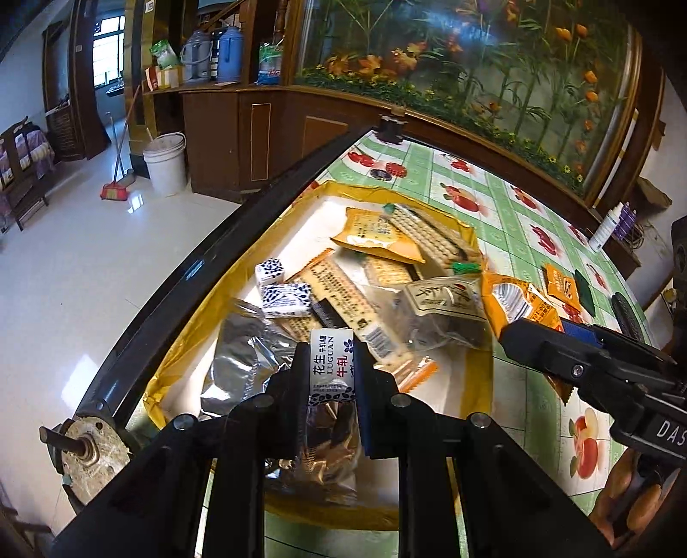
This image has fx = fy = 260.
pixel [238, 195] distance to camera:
150 cm.
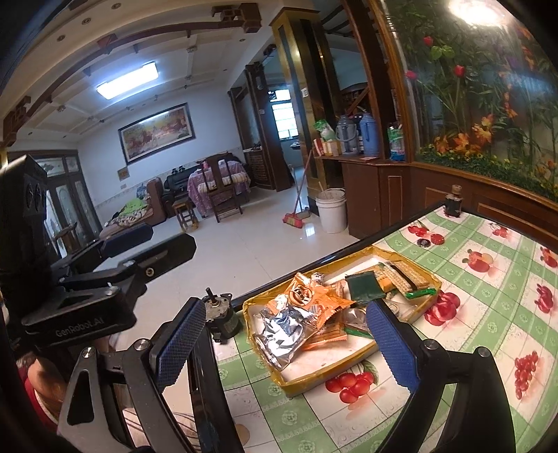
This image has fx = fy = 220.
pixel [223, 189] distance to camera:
307 cm.
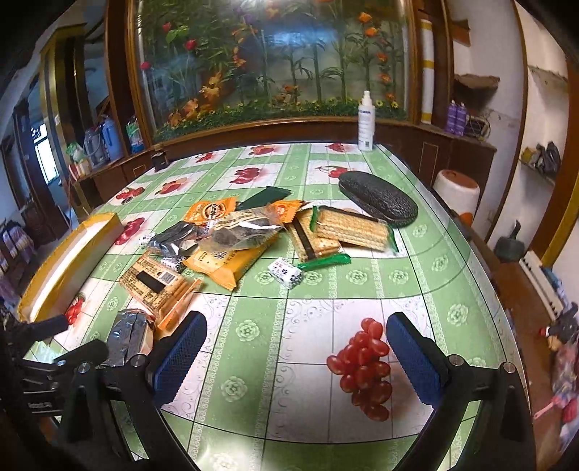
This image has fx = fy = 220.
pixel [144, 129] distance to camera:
114 cm.
